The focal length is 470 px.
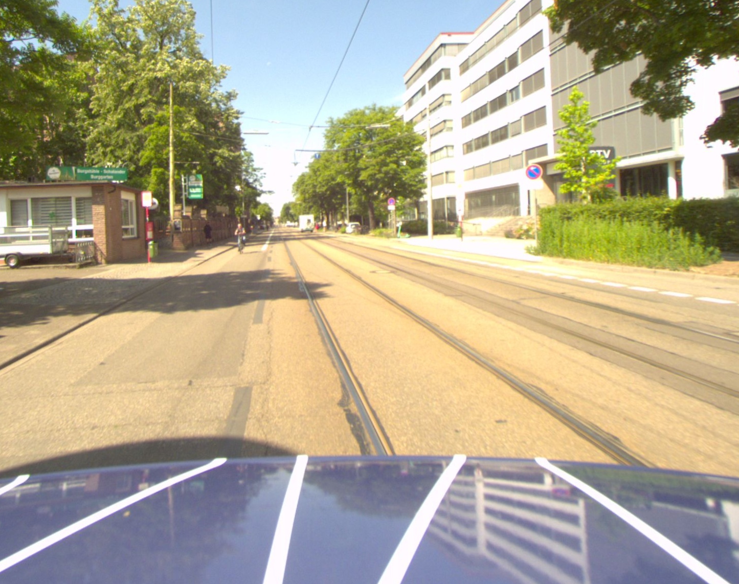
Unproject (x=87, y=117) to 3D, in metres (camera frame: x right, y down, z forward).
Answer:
(-29.73, -18.12, 43.28)

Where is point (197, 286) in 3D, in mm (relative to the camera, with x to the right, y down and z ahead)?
(-4866, -138, 12580)

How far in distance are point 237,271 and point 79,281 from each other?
509 cm

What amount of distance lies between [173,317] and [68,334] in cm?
179

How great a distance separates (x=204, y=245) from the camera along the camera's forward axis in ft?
113

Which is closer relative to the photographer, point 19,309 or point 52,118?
point 19,309

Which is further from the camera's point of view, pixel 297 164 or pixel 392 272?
pixel 297 164

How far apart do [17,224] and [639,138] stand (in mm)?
33145

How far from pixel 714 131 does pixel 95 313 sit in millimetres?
14899

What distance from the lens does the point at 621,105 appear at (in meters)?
30.0

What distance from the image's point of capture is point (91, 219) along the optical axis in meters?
17.8

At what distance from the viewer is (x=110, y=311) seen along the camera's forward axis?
9.02 metres

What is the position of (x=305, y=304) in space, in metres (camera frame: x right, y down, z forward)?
(-1.40, 0.24, 9.64)

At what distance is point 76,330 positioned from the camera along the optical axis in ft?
24.2

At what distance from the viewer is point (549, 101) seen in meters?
38.0

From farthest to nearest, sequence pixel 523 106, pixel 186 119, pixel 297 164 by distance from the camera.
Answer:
1. pixel 523 106
2. pixel 186 119
3. pixel 297 164

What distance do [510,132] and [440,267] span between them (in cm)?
3384

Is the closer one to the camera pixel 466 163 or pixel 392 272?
pixel 392 272

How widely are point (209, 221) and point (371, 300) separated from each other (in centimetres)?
3196

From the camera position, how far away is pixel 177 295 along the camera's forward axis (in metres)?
11.0

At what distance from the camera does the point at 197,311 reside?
895cm

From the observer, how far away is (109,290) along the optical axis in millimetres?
12102

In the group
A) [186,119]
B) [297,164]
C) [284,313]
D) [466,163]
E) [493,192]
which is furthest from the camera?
[466,163]
